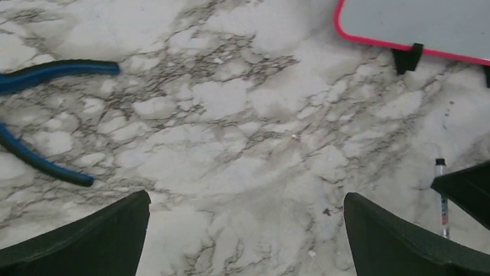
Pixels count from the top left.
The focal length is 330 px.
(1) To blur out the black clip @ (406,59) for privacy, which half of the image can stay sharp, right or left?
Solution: left
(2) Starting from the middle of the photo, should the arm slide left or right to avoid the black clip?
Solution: left
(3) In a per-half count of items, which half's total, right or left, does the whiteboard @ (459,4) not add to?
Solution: left
